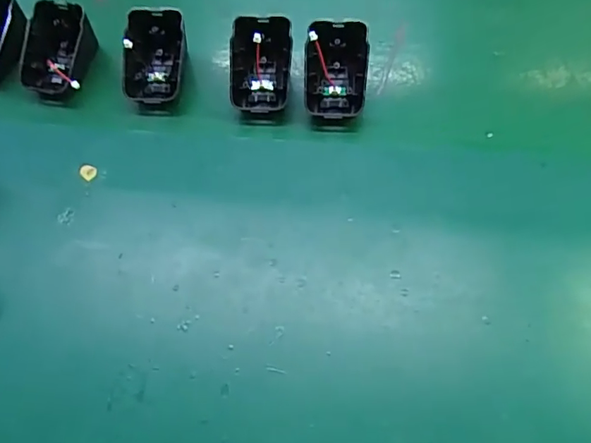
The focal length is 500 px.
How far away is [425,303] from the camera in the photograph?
11.73 inches

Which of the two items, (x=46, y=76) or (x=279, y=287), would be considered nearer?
(x=279, y=287)

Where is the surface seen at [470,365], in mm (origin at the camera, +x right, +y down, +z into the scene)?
(97, 81, 281)

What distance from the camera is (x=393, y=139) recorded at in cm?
36.0

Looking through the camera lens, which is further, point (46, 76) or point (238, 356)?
point (46, 76)

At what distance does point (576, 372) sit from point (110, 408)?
260 millimetres

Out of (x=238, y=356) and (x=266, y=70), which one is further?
(x=266, y=70)

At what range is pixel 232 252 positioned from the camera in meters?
0.32

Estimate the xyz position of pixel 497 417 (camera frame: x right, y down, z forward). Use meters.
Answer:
(0.108, 0.105, 0.269)

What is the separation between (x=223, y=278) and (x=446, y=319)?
0.446 ft

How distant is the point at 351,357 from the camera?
0.946 ft

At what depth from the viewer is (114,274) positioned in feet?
1.05

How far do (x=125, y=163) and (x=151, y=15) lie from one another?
11.5cm

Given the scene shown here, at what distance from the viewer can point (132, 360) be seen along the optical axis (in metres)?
0.29

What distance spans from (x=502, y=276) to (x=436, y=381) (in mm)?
76

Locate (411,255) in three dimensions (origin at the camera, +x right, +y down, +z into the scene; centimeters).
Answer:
(7.2, 2.1, 31.1)

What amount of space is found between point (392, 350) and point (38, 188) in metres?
0.26

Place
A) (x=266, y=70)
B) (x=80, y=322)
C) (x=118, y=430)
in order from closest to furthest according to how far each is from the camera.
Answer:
(x=118, y=430) → (x=80, y=322) → (x=266, y=70)

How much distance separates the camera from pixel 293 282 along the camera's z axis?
0.31m

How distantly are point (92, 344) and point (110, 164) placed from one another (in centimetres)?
12.9

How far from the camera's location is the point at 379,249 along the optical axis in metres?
0.31

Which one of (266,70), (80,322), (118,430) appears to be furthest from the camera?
(266,70)

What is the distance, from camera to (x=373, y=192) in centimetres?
33.2
